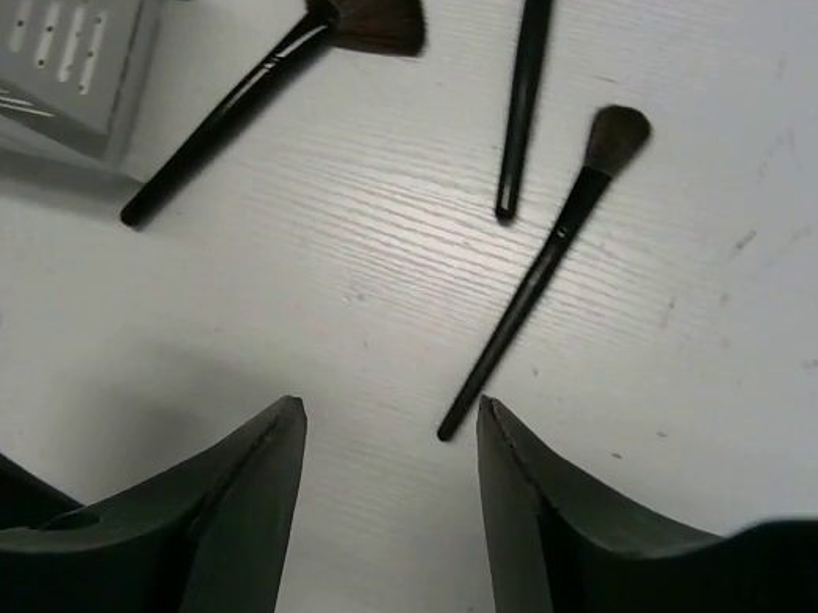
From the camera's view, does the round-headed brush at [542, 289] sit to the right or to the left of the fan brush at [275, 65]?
right
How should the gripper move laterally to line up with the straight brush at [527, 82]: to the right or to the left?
right
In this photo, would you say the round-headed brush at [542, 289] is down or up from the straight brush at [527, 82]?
down
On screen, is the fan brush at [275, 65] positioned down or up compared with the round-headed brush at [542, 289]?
up
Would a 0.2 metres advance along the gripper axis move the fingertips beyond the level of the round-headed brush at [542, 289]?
Yep.
